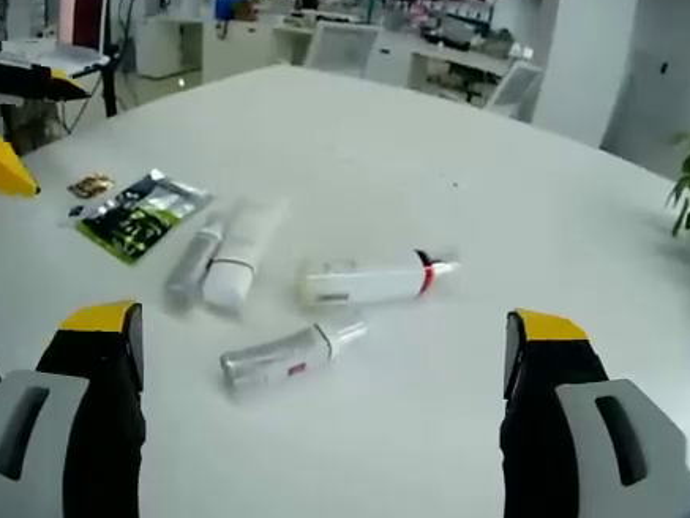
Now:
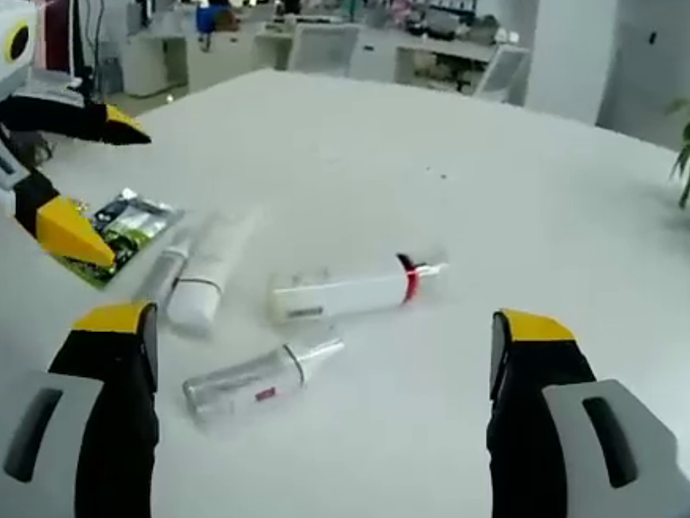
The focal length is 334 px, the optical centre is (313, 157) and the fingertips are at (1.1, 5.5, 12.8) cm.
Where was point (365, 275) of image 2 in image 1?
[387, 267]
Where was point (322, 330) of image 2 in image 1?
[348, 315]
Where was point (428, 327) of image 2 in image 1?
[442, 320]
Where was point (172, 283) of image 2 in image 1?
[207, 263]
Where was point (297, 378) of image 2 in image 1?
[326, 353]
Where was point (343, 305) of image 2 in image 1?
[366, 293]
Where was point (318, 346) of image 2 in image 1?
[344, 329]
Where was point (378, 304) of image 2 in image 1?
[396, 294]
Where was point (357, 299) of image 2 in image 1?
[379, 288]
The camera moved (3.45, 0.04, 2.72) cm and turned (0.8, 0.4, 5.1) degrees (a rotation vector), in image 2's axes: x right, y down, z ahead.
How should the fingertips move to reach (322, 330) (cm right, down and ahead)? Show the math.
Match in image 1: (348, 315)
Lens distortion: too large to triangulate
Depth ≈ 23.4 cm
Right of the camera ≈ 0.7 cm
Down from the camera ≈ 13.4 cm
From the fingertips = (right, down, depth) − fingertips = (0.7, 13.4, 23.4) − (1.1, 5.5, 12.8) = (-0.4, 7.9, 10.6) cm
Would the fingertips close on that exact spot? no
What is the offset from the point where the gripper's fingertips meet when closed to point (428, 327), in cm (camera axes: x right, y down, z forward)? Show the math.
Match in image 1: (442, 320)
Lens distortion: too large to triangulate
Depth ≈ 25.7 cm
Right of the camera ≈ 10.2 cm
Down from the camera ≈ 15.2 cm
From the fingertips = (right, down, depth) − fingertips = (10.2, 15.2, 25.7) − (1.1, 5.5, 12.8) = (9.1, 9.7, 12.9) cm
Would the fingertips close on that exact spot? no
